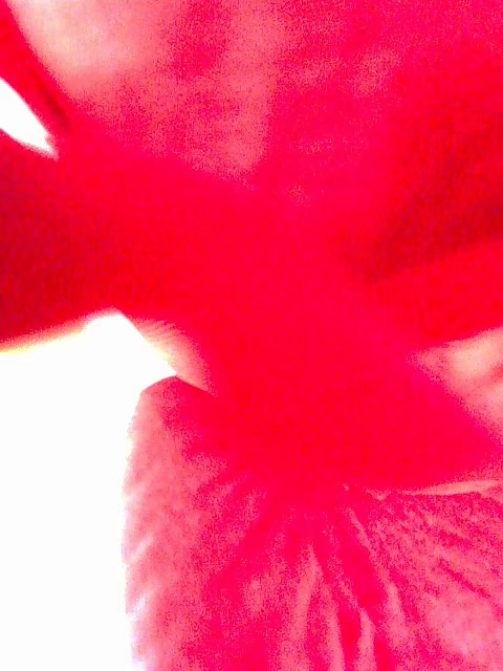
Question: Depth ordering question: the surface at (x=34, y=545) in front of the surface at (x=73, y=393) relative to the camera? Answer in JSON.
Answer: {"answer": false}

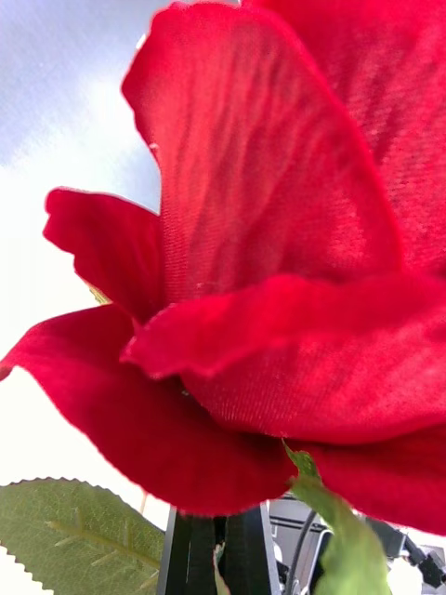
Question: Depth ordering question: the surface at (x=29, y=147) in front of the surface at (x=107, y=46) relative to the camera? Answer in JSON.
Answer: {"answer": true}

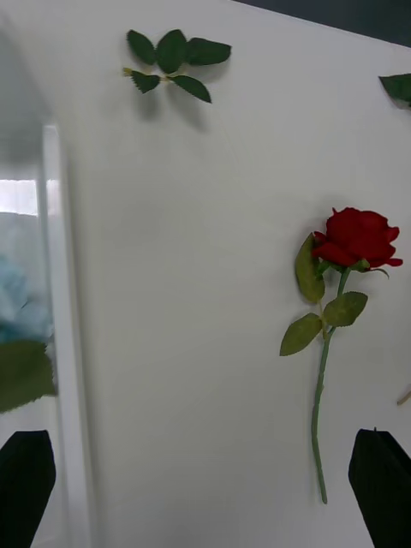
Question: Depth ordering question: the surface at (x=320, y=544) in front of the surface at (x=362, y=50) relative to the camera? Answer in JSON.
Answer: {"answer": true}

